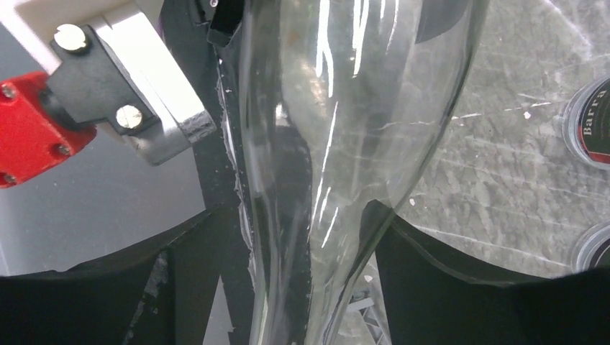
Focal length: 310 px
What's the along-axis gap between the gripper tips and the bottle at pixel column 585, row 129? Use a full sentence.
The approach depth from the fingertips to the bottle at pixel column 585, row 129 is about 0.118m.

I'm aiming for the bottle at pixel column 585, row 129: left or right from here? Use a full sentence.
In the photo, the bottle at pixel column 585, row 129 is found to the right of the gripper.

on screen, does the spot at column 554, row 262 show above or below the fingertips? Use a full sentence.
The spot at column 554, row 262 appears below the fingertips in the picture.

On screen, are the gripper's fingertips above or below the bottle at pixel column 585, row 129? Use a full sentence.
The gripper's fingertips appear below the bottle at pixel column 585, row 129 in the image.

